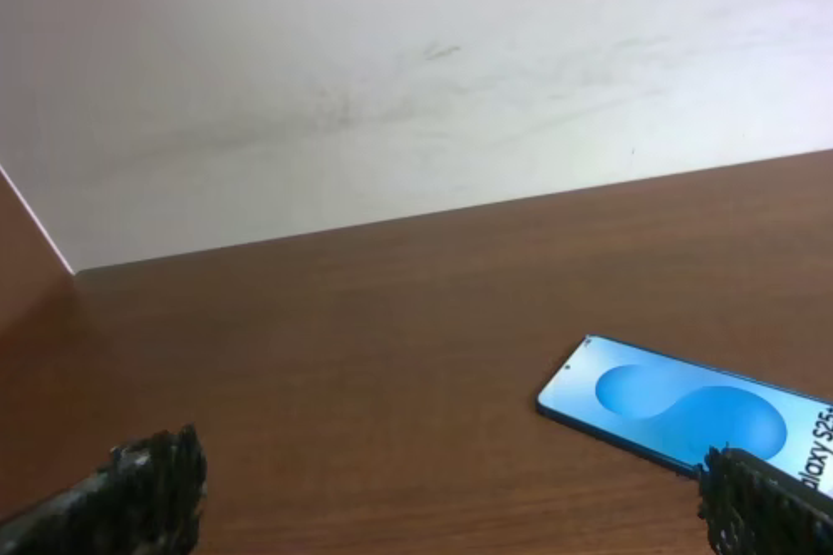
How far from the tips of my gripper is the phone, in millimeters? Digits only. 248
